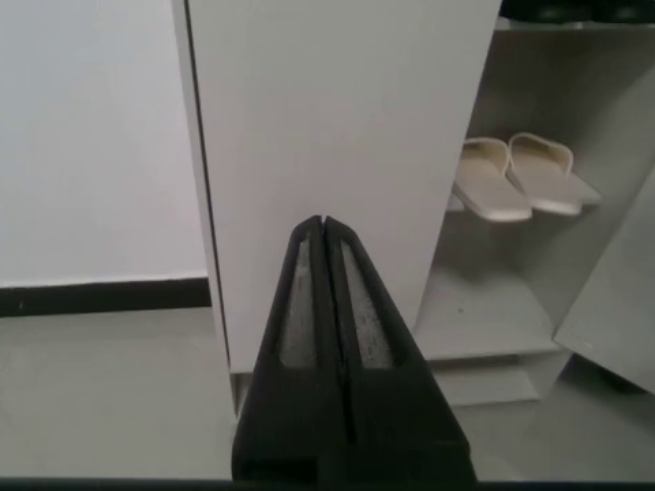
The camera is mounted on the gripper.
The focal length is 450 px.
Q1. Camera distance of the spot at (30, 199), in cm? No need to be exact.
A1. 56 centimeters

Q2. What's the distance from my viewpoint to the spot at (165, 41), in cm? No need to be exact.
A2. 48 centimeters

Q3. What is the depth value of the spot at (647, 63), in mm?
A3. 437 millimeters

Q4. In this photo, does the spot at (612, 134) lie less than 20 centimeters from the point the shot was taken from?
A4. No

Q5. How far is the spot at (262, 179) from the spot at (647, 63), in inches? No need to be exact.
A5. 15 inches

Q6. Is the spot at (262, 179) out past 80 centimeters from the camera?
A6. No

